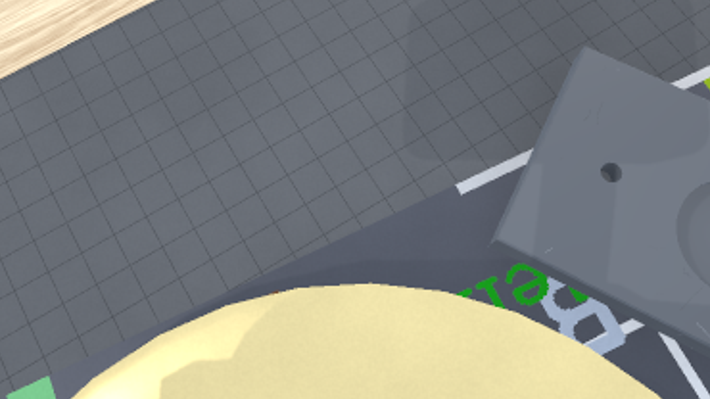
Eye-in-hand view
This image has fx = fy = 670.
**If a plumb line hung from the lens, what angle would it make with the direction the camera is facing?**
15°

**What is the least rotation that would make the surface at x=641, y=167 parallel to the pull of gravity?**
90°

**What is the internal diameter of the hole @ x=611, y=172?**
0.2 inches

